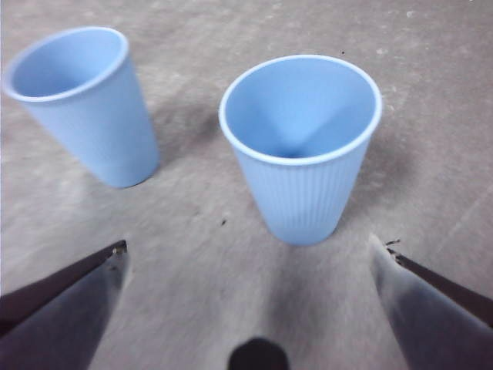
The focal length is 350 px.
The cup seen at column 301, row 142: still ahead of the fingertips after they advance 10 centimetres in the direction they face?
Yes.
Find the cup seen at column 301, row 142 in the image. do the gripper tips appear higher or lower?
Lower.
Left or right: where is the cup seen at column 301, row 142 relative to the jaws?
Right.
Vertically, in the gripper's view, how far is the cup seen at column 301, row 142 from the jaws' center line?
Up: 1.0 centimetres.
